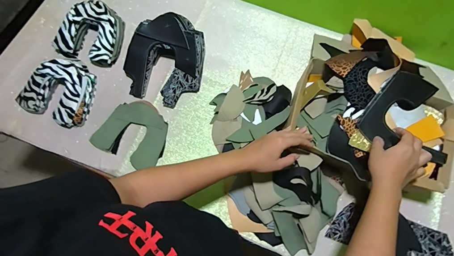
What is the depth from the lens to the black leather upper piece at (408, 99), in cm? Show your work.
Opposite edges: (419, 75), (369, 140)
True size across the view ~ 17.3 cm
Size in the image = sqrt((419 - 369)**2 + (140 - 75)**2) = 82 px
Focal length ~ 260 px
Distance from the camera = focal length * true size / size in the image = 260 * 17.3 / 82 = 54.9 cm
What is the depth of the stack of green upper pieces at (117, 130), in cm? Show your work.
Opposite edges: (102, 123), (162, 156)
True size across the view ~ 16.3 cm
Size in the image = sqrt((162 - 102)**2 + (156 - 123)**2) = 68 px
Distance from the camera = focal length * true size / size in the image = 260 * 16.3 / 68 = 62.3 cm
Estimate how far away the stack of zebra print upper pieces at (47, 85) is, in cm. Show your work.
Opposite edges: (28, 78), (92, 105)
True size across the view ~ 17.2 cm
Size in the image = sqrt((92 - 28)**2 + (105 - 78)**2) = 69 px
Distance from the camera = focal length * true size / size in the image = 260 * 17.2 / 69 = 64.8 cm
